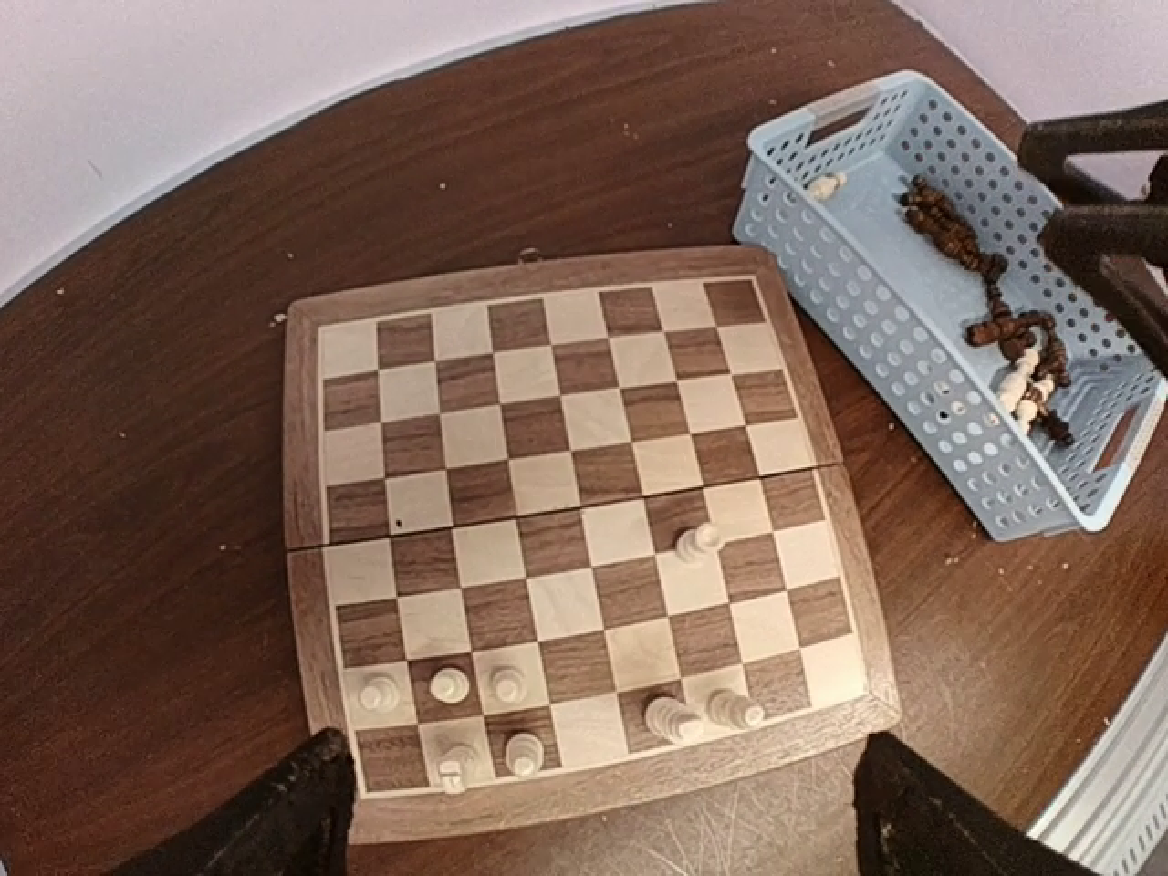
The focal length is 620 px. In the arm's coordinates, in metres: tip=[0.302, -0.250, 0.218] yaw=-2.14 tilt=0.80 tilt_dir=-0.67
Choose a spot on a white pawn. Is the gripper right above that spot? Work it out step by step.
White pawn: at (670, 719)
Spot straight below the gripper: (569, 719)
Offset right in the picture ≈ 0.045 m
Offset up in the picture ≈ -0.001 m
Picture right, in the arm's axes = (cos(yaw), sin(yaw)) = (cos(-2.14), sin(-2.14)) = (-0.539, -0.842)
Picture up, in the arm's axes = (-sin(yaw), cos(yaw)) = (0.842, -0.539)
Move = offset right × picture right + offset up × picture up = 0.045 × (-0.539, -0.842) + (-0.001) × (0.842, -0.539) = (-0.025, -0.037) m
Target = tip + move = (0.302, -0.250) + (-0.025, -0.037) = (0.277, -0.287) m
Length of the move = √((-0.025)² + (-0.037)²) = 0.045 m
Lined up (within 0.02 m)? 0.045 ≥ 0.02, so no
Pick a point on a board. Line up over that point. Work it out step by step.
Board: at (508, 437)
Spot straight below the gripper: (569, 719)
Offset right in the picture ≈ -0.032 m
Offset up in the picture ≈ 0.134 m
Picture right, in the arm's axes = (cos(yaw), sin(yaw)) = (cos(-2.14), sin(-2.14)) = (-0.539, -0.842)
Picture up, in the arm's axes = (-sin(yaw), cos(yaw)) = (0.842, -0.539)
Move = offset right × picture right + offset up × picture up = -0.032 × (-0.539, -0.842) + 0.134 × (0.842, -0.539) = (0.130, -0.045) m
Target = tip + move = (0.302, -0.250) + (0.130, -0.045) = (0.432, -0.295) m
Length of the move = √(0.130² + (-0.045)²) = 0.138 m
Lined up before moving (within 0.02 m)? 0.138 ≥ 0.02, so no
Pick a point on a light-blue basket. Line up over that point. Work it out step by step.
Light-blue basket: at (895, 302)
Spot straight below the gripper: (569, 719)
Offset right in the picture ≈ 0.165 m
Offset up in the picture ≈ 0.198 m
Picture right, in the arm's axes = (cos(yaw), sin(yaw)) = (cos(-2.14), sin(-2.14)) = (-0.539, -0.842)
Picture up, in the arm's axes = (-sin(yaw), cos(yaw)) = (0.842, -0.539)
Move = offset right × picture right + offset up × picture up = 0.165 × (-0.539, -0.842) + 0.198 × (0.842, -0.539) = (0.078, -0.246) m
Target = tip + move = (0.302, -0.250) + (0.078, -0.246) = (0.380, -0.496) m
Length of the move = √(0.078² + (-0.246)²) = 0.258 m
Lined up before moving (within 0.02 m)? 0.258 ≥ 0.02, so no
